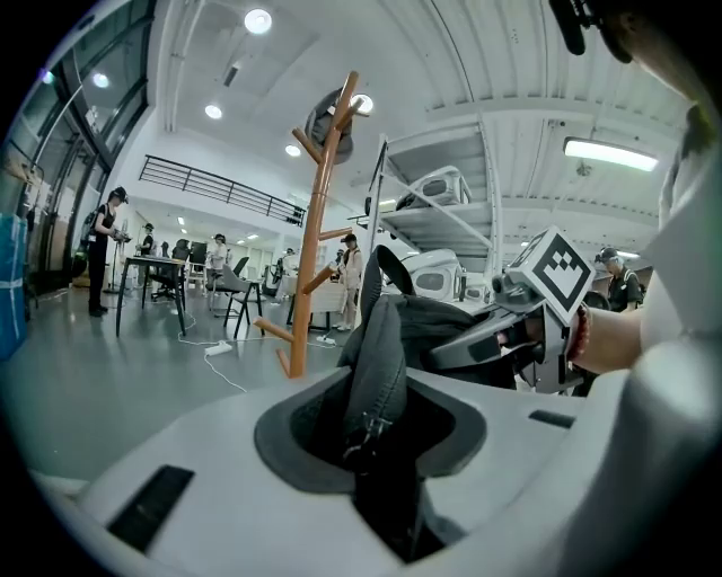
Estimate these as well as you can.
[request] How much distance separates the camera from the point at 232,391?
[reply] Close to 781 mm.
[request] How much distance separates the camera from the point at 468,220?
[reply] Estimated at 709 mm.
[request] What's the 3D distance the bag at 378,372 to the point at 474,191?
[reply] It comes to 1445 mm.
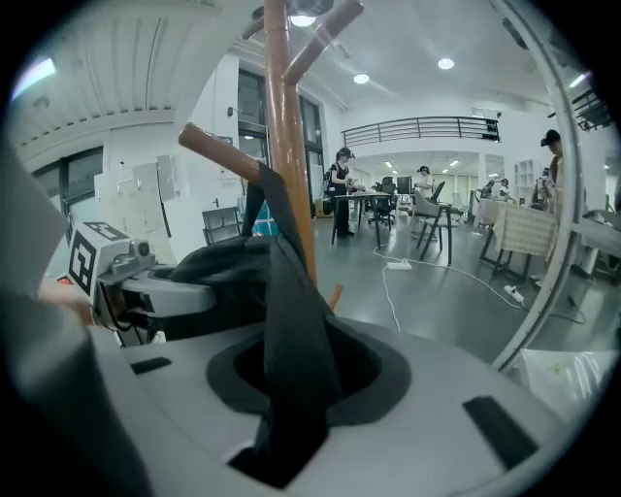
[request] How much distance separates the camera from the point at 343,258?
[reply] Close to 1730 mm.
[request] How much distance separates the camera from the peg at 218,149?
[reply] Estimated at 91 mm.
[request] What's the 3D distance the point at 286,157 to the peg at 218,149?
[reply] It comes to 58 mm.
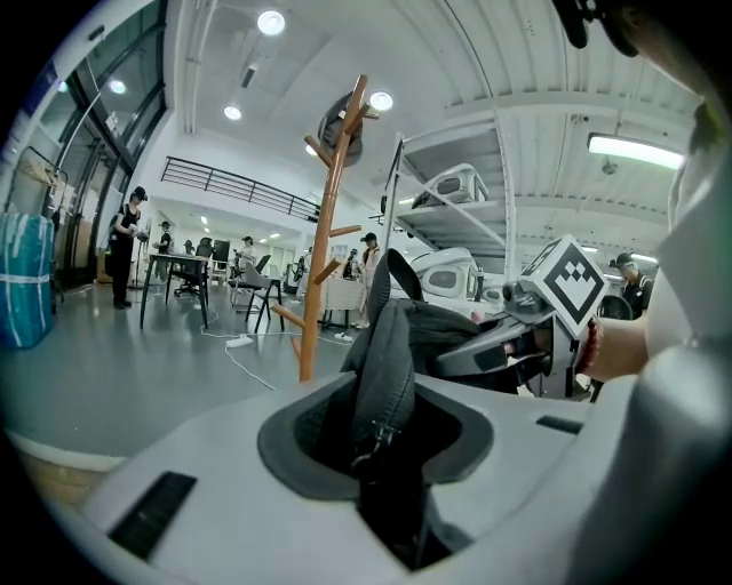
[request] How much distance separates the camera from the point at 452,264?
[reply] Close to 705 mm.
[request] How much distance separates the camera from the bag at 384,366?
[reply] Estimated at 92 mm.
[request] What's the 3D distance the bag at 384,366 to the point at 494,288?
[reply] It comes to 1652 mm.
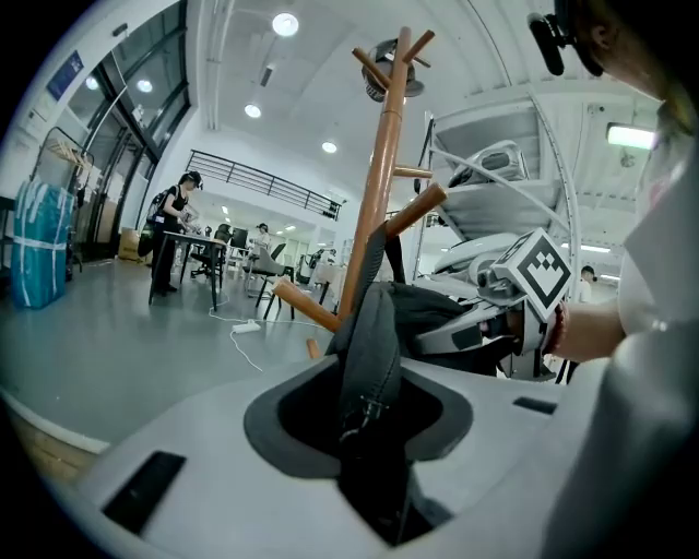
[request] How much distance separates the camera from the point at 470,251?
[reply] Close to 565 mm.
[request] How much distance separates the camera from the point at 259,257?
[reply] Estimated at 1736 mm.
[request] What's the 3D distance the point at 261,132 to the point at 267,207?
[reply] It comes to 2516 mm.
